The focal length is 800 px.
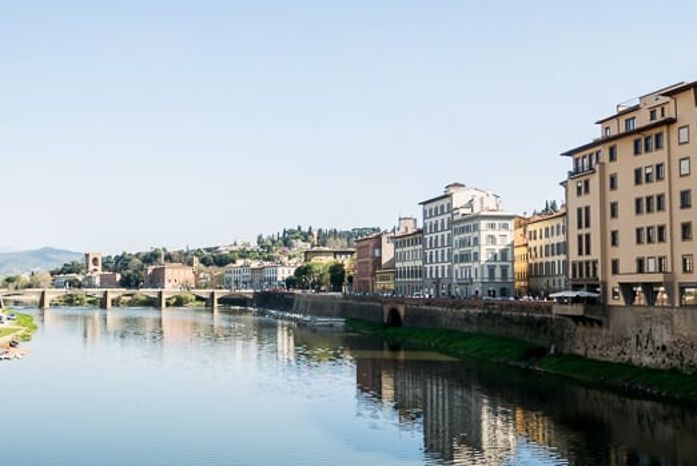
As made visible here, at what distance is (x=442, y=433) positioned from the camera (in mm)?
42795

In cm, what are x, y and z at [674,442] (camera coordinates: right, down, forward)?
(1596, 1026, 3967)

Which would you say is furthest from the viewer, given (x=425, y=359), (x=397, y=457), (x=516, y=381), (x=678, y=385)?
(x=425, y=359)

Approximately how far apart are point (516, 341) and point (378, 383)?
758 inches

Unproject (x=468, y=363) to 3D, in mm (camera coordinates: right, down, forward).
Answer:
(11052, 12132, 74485)

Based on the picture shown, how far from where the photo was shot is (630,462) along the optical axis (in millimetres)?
35744

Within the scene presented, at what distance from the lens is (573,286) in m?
72.8

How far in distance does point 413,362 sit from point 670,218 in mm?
28141

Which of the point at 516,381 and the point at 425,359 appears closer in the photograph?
the point at 516,381

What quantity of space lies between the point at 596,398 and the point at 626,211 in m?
19.1

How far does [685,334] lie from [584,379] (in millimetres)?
8666

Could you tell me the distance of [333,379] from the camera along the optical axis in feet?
216

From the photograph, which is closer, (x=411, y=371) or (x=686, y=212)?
(x=686, y=212)

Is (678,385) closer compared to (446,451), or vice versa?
(446,451)

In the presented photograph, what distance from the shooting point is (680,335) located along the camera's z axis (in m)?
55.1

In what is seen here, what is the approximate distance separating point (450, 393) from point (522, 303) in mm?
22576

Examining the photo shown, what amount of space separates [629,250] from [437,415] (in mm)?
26454

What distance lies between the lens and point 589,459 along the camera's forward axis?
3657 centimetres

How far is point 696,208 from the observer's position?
58.1 meters

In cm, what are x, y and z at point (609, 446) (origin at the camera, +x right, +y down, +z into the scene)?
(1260, 1033, 3910)

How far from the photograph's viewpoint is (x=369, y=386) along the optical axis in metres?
61.6

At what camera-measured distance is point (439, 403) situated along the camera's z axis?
5268 cm

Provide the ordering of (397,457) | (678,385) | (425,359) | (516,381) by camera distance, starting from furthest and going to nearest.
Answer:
1. (425,359)
2. (516,381)
3. (678,385)
4. (397,457)
